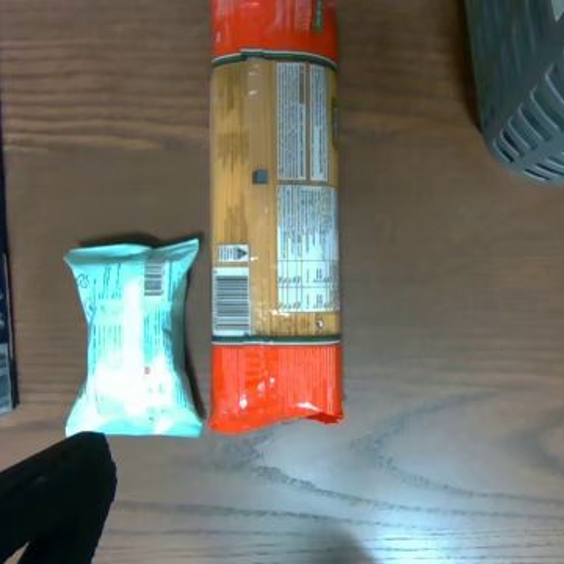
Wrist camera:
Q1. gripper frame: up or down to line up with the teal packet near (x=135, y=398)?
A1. down

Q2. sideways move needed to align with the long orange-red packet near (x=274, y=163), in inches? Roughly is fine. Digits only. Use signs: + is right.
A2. -2

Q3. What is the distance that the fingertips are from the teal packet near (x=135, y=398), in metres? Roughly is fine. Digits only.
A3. 0.26

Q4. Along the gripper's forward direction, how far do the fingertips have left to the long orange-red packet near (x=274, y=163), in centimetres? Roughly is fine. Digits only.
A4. 25

